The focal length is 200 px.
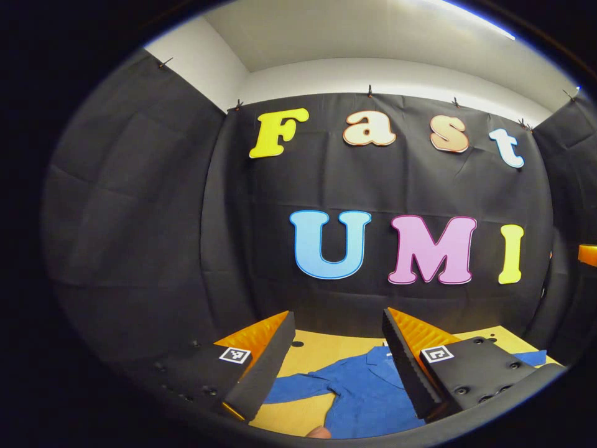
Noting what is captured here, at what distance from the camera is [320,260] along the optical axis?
82.0 cm

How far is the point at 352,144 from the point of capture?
839 millimetres

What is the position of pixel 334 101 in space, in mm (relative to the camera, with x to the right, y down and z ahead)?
(159, -779, 908)

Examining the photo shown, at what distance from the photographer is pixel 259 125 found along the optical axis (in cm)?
102.2

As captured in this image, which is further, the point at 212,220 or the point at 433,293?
the point at 212,220

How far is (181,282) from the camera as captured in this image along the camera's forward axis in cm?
78.6

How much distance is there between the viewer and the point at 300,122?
0.933 m

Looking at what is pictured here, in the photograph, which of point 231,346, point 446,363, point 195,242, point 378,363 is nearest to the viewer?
point 446,363

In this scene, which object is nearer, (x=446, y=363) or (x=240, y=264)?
(x=446, y=363)

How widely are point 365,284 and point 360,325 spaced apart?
0.231 m

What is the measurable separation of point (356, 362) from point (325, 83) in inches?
66.39

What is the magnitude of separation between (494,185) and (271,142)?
1127mm

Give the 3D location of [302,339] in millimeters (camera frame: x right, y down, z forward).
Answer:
(-8, 576, 748)

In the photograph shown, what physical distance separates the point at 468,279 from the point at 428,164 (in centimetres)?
58.8

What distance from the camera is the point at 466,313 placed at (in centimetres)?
54.1

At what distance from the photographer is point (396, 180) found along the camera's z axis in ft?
2.433

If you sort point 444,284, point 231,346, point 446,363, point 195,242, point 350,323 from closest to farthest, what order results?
1. point 446,363
2. point 231,346
3. point 444,284
4. point 350,323
5. point 195,242

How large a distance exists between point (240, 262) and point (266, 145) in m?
0.688

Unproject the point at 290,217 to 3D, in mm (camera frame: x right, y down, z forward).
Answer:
(-35, -33, 880)

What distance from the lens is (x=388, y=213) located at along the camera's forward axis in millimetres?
743

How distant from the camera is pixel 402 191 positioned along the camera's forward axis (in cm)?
72.7

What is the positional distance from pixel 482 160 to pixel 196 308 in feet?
5.241
